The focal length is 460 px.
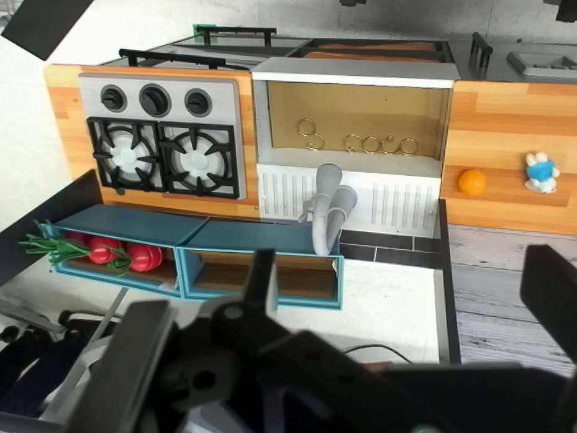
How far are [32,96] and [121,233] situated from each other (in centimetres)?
108.7

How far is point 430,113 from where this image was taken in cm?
75.0

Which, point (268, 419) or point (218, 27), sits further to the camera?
point (218, 27)

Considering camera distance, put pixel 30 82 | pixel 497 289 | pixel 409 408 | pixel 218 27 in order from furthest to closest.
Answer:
pixel 30 82, pixel 218 27, pixel 497 289, pixel 409 408

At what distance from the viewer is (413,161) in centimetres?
78.0

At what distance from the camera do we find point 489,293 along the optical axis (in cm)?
58.8

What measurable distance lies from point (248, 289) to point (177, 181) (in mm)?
807

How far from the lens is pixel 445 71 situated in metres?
0.729

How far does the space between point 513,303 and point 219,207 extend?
1.811 feet

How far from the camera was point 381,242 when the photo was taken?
2.573 feet

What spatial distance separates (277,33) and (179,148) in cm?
54.4

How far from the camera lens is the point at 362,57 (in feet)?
2.952

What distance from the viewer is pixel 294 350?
0.300 ft

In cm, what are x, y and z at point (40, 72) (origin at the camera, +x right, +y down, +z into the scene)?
(-81.6, -47.6, 158.6)

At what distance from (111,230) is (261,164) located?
0.962 feet

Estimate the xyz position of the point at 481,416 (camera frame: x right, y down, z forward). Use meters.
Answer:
(0.035, 0.036, 0.080)

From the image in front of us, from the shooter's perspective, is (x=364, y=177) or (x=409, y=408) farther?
(x=364, y=177)

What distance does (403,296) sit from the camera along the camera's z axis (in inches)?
56.97

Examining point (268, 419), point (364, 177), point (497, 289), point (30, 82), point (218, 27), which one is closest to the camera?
point (268, 419)

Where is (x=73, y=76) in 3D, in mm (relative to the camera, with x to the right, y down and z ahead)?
(-393, -258, 876)

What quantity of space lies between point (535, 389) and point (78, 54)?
1.627 meters

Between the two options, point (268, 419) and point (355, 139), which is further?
point (355, 139)

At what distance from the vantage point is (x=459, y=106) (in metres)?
0.661
